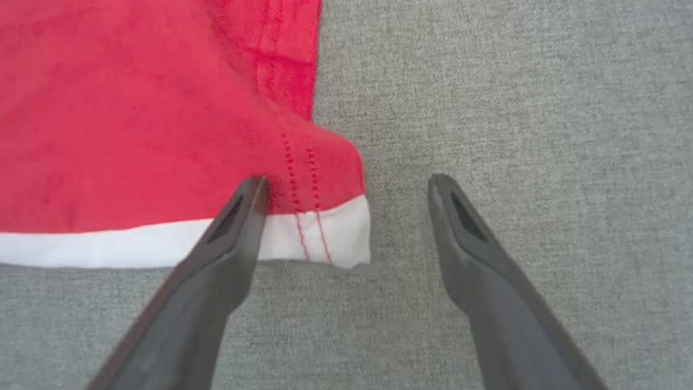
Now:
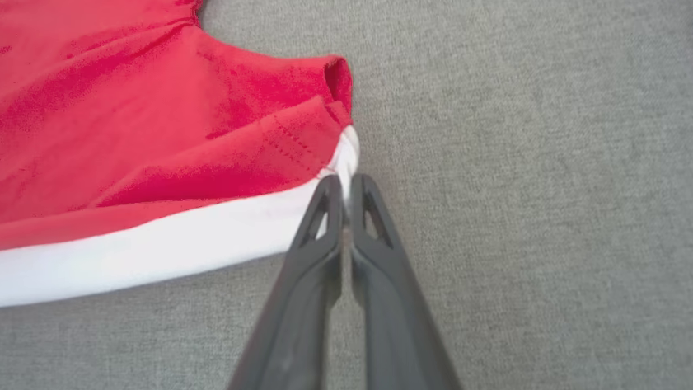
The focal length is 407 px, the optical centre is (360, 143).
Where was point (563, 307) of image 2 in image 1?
[551, 139]
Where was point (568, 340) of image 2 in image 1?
[554, 172]
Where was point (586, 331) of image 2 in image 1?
[573, 163]
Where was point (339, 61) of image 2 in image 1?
out of view
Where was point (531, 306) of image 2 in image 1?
[518, 137]
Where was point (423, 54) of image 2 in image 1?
out of view
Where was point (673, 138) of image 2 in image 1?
out of view
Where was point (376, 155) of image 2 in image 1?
out of view
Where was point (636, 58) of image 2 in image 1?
out of view
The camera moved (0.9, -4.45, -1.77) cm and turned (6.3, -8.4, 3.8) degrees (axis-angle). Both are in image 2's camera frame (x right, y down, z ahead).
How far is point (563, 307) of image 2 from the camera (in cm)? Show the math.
Match in image 1: (551, 139)
Lens distortion: small
With the camera's turn undone = (551, 139) rotated by (-6.3, 8.4, -3.8) degrees = (631, 170)
Parallax in y = 170 − 307 = -137 px
Pixels from centre = 170 − 143 = 27 px
Depth = (focal length × move down − pixels from centre × move ahead) ÷ parallax = (407 × (-4.45) − 27 × (-1.77)) ÷ (-137) = (-1811.15 − (-47.79)) ÷ (-137) = -1763.36 ÷ (-137) = 12.9 cm
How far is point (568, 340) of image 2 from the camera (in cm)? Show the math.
Match in image 1: (554, 172)
Lens distortion: small
With the camera's turn undone = (554, 172) rotated by (-6.3, 8.4, -3.8) degrees = (640, 206)
Parallax in y = 206 − 340 = -134 px
Pixels from centre = 206 − 143 = 63 px
Depth = (focal length × move down − pixels from centre × move ahead) ÷ parallax = (407 × (-4.45) − 63 × (-1.77)) ÷ (-134) = (-1811.15 − (-111.51)) ÷ (-134) = -1699.64 ÷ (-134) = 12.7 cm
